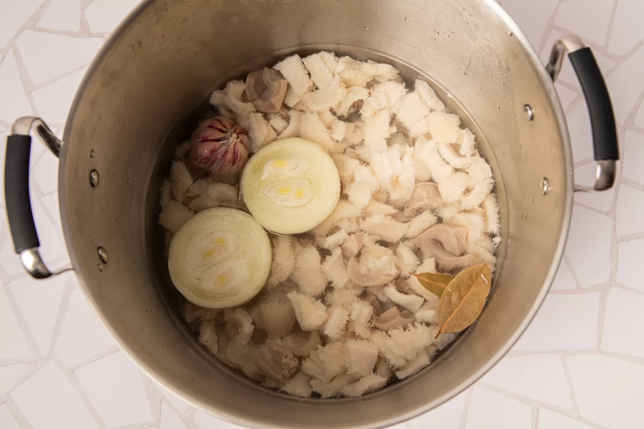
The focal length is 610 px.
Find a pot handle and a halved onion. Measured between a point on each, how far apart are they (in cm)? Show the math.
Pot handle: at (21, 192), depth ≈ 37.2 cm
Halved onion: at (220, 258), depth ≈ 48.2 cm
Offset in the image plane ≈ 11.5 cm
Depth offset = 48.2 − 37.2 = 11.0 cm
Distance = √(offset in the image plane² + depth offset²) = √(11.5² + 11.0²) = 15.9 cm
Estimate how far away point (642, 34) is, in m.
0.52
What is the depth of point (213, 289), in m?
0.48
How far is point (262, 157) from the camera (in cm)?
50.5
